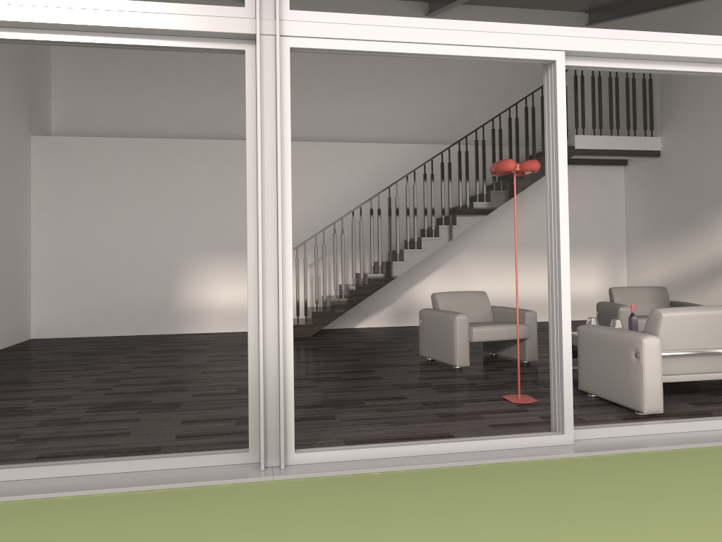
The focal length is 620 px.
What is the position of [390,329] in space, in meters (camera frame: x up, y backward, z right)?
(-1.29, -9.70, 0.45)

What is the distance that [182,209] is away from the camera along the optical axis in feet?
31.6

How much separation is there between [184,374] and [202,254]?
391cm

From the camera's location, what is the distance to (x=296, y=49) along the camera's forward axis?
129 inches

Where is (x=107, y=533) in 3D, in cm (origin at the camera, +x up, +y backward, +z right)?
(-112, -245, -99)

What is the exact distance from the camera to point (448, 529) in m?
2.43

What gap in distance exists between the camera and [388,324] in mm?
10177

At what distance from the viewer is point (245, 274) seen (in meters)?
9.78

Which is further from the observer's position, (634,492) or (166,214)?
(166,214)

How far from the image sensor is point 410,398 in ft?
15.7

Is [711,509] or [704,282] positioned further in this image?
[704,282]

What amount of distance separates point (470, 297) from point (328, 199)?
3.89 m

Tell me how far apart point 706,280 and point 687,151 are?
1.97 meters

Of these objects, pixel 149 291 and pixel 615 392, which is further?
pixel 149 291

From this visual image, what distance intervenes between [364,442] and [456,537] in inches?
51.5

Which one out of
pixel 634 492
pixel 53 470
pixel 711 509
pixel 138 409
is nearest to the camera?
pixel 711 509

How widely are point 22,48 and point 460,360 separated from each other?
761 centimetres

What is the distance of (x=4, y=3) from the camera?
2983 mm

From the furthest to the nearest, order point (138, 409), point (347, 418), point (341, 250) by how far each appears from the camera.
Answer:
point (341, 250) → point (138, 409) → point (347, 418)

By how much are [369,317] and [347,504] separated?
7419mm

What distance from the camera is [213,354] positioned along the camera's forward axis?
7296 millimetres

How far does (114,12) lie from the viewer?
3073mm

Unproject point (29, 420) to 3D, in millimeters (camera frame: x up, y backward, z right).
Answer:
(-1186, -4277, -2266)
